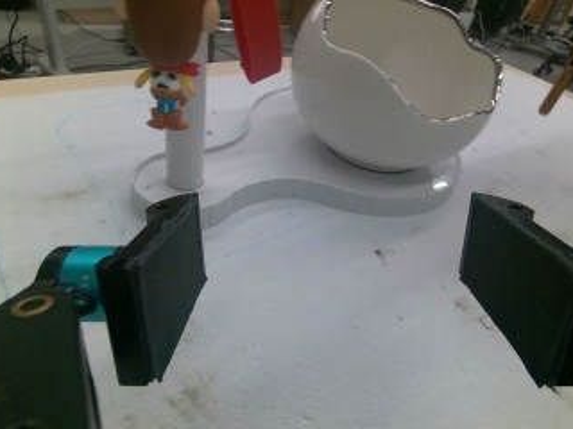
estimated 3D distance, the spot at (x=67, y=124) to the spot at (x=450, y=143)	254 millimetres
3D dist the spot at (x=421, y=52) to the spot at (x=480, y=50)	43 millimetres
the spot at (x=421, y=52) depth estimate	291 millimetres
